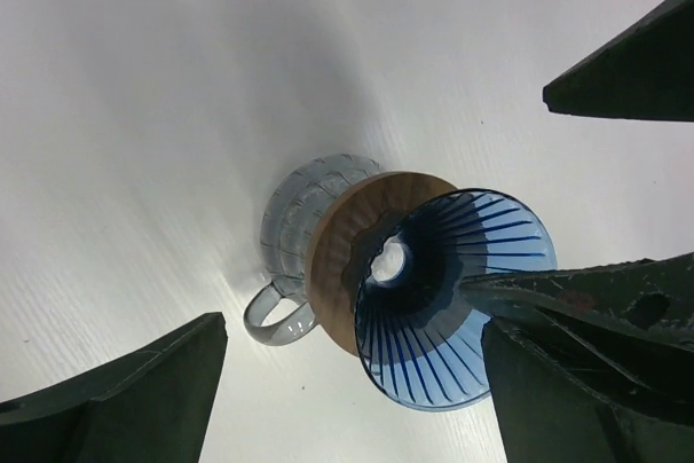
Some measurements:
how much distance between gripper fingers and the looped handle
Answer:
94 mm
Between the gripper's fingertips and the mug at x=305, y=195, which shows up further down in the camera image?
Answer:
the gripper's fingertips
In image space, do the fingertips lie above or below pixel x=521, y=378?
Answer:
above
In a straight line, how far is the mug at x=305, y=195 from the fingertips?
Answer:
136 mm
